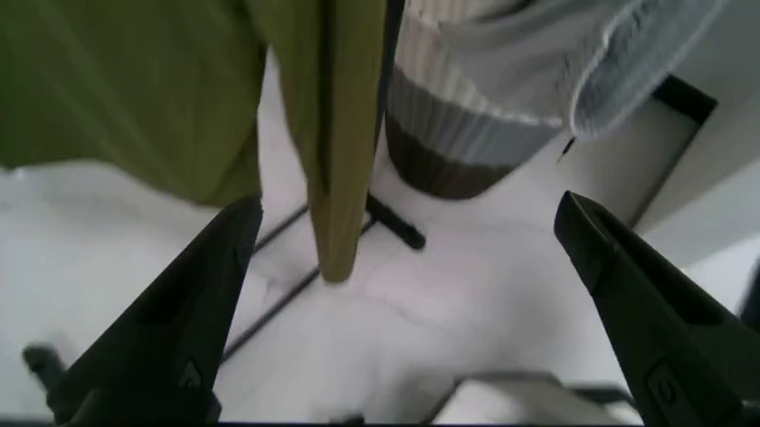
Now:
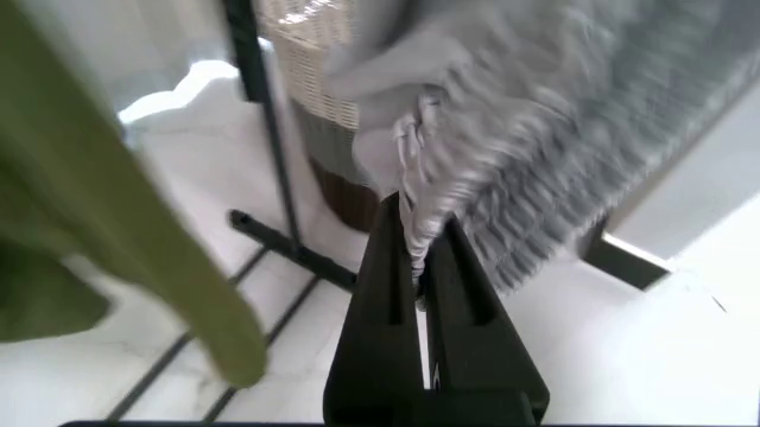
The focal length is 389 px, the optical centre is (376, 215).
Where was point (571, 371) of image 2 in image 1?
[572, 341]
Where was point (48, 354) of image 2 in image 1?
[153, 233]
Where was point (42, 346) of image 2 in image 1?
[149, 226]
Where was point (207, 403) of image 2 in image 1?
[274, 299]
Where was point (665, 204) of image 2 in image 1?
[691, 221]
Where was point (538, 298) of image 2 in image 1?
[558, 278]
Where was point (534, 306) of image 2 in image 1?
[553, 284]
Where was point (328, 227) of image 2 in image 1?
[389, 180]
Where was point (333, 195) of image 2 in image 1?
[402, 153]
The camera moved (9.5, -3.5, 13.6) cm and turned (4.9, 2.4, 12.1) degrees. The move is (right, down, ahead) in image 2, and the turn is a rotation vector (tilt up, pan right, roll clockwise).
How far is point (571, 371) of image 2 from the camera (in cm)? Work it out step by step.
Match in image 1: (572, 341)
Lens distortion: small
With the camera's turn undone = (572, 341) rotated by (-4.9, -2.4, -12.1) degrees = (582, 332)
Shift in y = 332 - 371 = -39 px
Pixels from centre = 332 - 215 = 117 px
Depth = (focal length * move down - pixels from centre * move ahead) / shift = (389 * (-3.5) - 117 * 13.6) / (-39) = (-1361.5 - 1591.2) / (-39) = -2952.7 / (-39) = 75.7 cm
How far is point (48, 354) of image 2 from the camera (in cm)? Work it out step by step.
Match in image 1: (153, 233)
Lens distortion: small
With the camera's turn undone = (153, 233) rotated by (-4.9, -2.4, -12.1) degrees = (141, 317)
Shift in x = 141 - 48 = 93 px
Pixels from centre = 141 - 376 = -235 px
Depth = (focal length * move right - pixels from centre * move ahead) / shift = (389 * 9.5 - (-235) * 13.6) / 93 = (3695.5 - (-3196)) / 93 = 6891.5 / 93 = 74.1 cm
